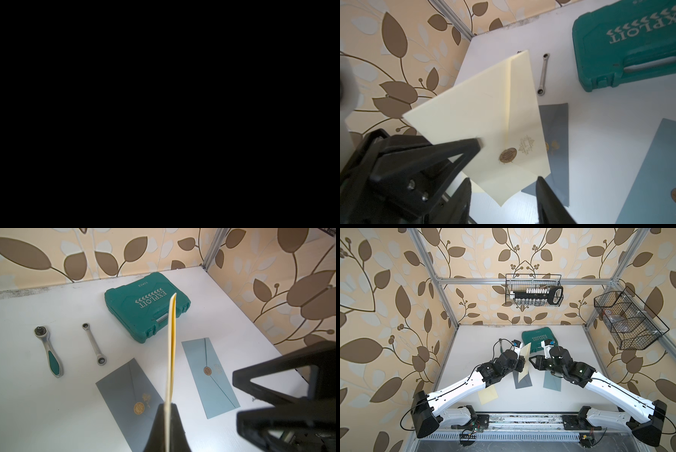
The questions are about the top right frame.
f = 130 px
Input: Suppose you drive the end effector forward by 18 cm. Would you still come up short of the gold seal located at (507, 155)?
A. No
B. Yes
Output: A. No
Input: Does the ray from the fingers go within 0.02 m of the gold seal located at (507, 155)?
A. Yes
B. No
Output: B. No
